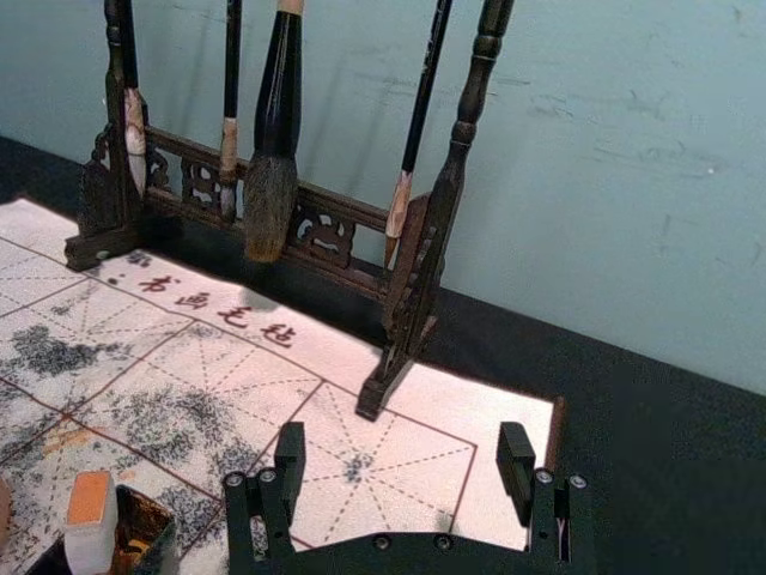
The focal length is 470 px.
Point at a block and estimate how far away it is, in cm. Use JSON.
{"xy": [90, 527], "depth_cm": 13.0}
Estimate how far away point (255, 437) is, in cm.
25.1
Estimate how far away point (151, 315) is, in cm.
32.2
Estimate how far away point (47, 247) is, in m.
0.371
